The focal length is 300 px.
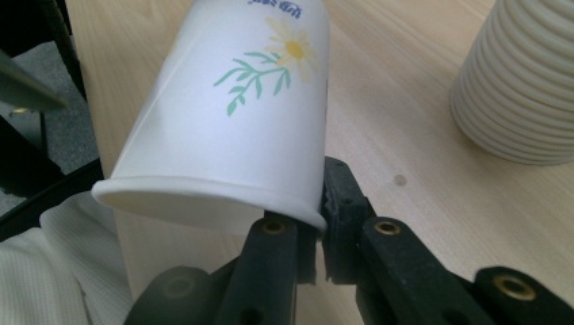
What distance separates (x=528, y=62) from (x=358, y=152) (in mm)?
82

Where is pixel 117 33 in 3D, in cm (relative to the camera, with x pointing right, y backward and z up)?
(-15.1, -26.1, 11.5)

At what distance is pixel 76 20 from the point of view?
28.2 cm

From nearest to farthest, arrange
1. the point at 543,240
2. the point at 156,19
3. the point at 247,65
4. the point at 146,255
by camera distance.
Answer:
the point at 247,65 → the point at 543,240 → the point at 146,255 → the point at 156,19

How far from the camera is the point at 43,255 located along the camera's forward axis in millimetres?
209

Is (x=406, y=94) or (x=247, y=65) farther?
(x=406, y=94)

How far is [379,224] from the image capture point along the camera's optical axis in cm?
7.1

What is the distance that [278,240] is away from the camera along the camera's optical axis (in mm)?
66

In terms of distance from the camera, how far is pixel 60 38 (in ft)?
0.73

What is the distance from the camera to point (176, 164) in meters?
0.06

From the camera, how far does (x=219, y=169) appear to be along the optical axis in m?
0.07

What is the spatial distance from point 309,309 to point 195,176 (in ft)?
0.33

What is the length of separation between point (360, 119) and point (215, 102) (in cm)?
12.6

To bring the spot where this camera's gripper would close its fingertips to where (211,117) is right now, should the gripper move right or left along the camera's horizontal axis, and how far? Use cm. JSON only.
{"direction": "left", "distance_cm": 2.6}

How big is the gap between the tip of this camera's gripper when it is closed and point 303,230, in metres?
0.04

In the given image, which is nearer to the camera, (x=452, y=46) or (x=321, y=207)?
(x=321, y=207)

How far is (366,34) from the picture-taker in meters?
0.20

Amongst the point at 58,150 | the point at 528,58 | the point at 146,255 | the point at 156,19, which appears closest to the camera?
the point at 528,58

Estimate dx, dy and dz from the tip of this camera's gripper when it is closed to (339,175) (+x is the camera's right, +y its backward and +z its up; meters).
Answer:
(0.008, 0.019, 0.002)

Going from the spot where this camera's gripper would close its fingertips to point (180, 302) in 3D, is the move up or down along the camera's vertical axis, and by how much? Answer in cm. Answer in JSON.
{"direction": "down", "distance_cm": 1.8}

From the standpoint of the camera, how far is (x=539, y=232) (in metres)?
0.13

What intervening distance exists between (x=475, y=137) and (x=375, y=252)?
0.409ft

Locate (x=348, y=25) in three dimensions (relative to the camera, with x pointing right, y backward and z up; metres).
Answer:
(0.045, -0.213, 0.099)

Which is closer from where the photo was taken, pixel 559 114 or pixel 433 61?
pixel 559 114

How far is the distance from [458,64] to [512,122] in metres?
0.07

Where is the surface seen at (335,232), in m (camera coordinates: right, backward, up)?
(0.013, -0.077, -0.018)

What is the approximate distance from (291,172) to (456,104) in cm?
12.9
